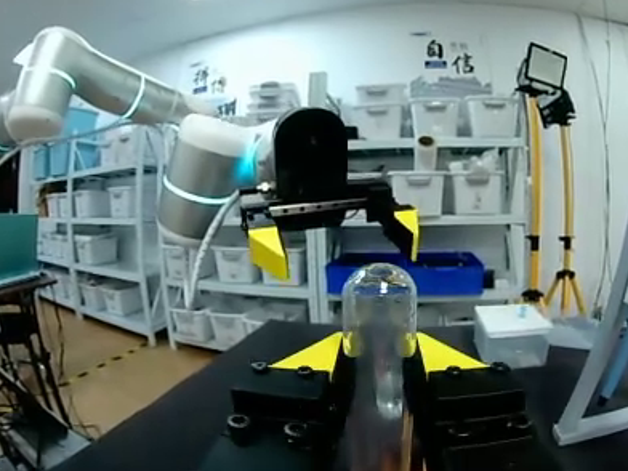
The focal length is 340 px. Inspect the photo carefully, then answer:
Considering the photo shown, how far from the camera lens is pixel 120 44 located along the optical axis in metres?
2.591

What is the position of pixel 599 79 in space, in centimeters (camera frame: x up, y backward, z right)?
(119.0, -166.3, 210.6)

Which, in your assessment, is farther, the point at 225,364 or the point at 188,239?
the point at 225,364

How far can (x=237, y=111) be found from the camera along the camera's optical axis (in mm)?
2595

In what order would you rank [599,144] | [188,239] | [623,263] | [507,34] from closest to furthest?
[623,263] → [188,239] → [599,144] → [507,34]

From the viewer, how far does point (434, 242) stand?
221.6cm

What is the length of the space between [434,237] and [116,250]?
292.4 centimetres

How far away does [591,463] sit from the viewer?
0.571 ft

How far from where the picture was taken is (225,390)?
427mm

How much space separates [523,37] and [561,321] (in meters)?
2.396

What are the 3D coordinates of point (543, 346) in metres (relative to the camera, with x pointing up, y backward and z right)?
(-0.169, -0.386, 0.321)

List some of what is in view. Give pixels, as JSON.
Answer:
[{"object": "tube", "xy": [378, 314]}]

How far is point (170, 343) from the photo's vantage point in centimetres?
241.2

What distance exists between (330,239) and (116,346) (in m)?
1.908

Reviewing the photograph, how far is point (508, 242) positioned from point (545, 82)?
1.092 m

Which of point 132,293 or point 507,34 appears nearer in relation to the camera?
point 507,34

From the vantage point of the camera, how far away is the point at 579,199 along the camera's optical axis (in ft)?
5.950

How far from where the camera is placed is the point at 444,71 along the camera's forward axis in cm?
207.7
